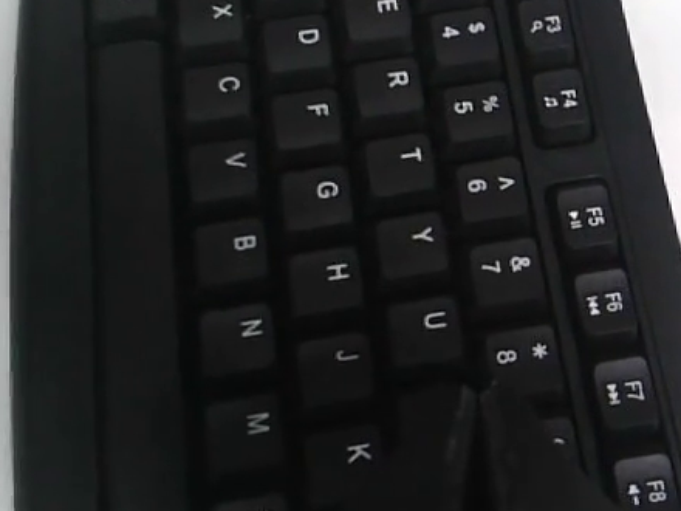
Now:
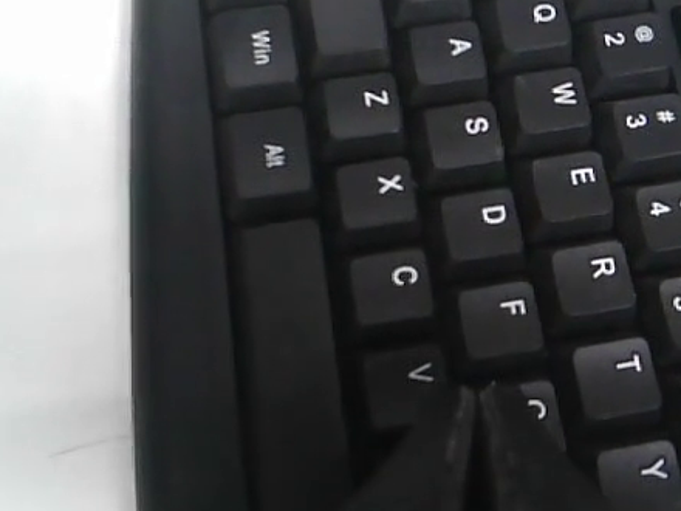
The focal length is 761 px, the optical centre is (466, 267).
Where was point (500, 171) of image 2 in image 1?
[318, 1]
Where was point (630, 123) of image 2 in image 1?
out of view
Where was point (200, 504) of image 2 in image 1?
[54, 260]
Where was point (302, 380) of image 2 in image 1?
[139, 164]
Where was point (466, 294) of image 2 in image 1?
[279, 98]
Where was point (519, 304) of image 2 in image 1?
[323, 106]
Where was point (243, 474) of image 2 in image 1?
[89, 237]
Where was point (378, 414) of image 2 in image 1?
[198, 190]
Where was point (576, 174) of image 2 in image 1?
[382, 3]
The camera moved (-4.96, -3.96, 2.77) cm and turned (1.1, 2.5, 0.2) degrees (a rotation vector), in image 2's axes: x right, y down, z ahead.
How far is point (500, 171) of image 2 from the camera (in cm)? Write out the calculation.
Match in image 1: (318, 1)
Lens distortion: small
With the camera's turn undone = (318, 1) rotated by (-1.1, -2.5, -0.2) degrees = (283, 15)
Disparity in x = 283 - 500 = -217 px
Pixels from centre = 283 - 466 = -183 px
Depth = (focal length · move right - pixels from centre · move ahead) / disparity = (761 · (-4.96) - (-183) · 2.77) / (-217) = (-3774.56 - (-506.91)) / (-217) = -3267.65 / (-217) = 15.1 cm
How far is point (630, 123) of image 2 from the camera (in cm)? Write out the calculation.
Match in image 1: out of view, so can't triangulate
Depth by eye ≈ 15.6 cm
